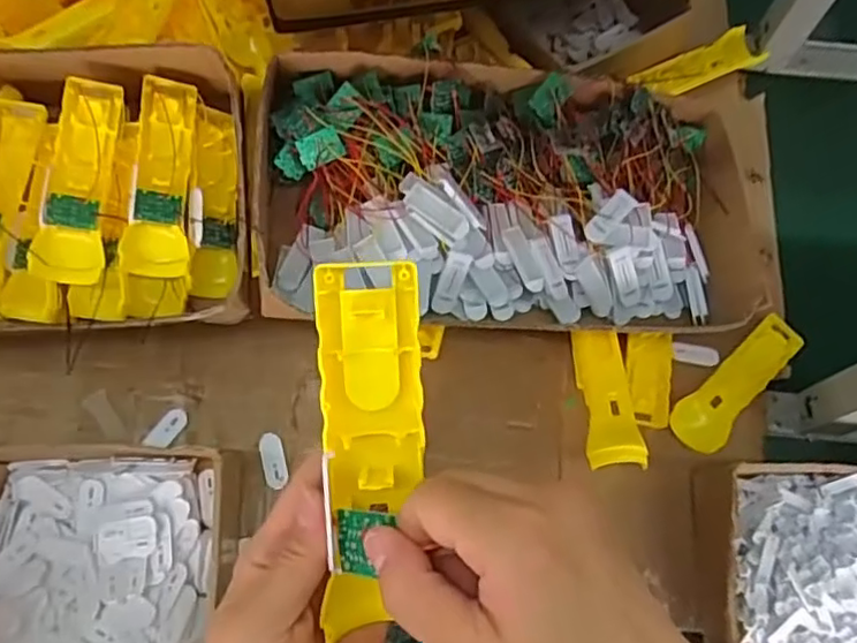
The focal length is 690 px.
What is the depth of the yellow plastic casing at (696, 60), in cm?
78.5
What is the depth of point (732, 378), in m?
0.640
